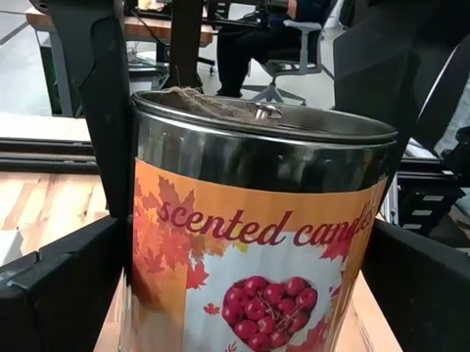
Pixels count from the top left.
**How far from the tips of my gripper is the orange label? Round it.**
4 cm

